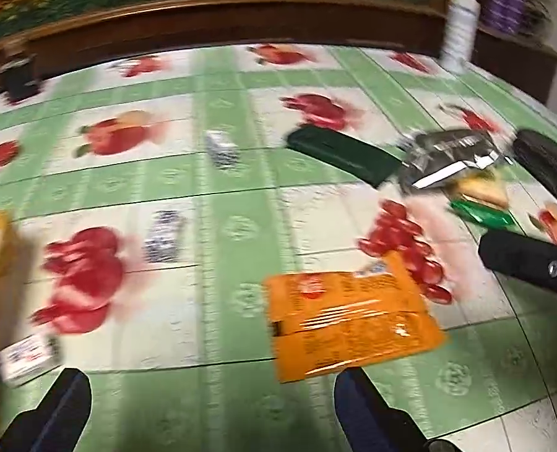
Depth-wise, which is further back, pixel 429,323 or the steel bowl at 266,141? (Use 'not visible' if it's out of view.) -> not visible
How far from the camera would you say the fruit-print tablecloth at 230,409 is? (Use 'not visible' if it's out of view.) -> I'd estimate 16.5 centimeters.
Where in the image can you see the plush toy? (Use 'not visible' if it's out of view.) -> not visible
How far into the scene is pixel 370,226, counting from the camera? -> It's about 26.2 centimeters away.
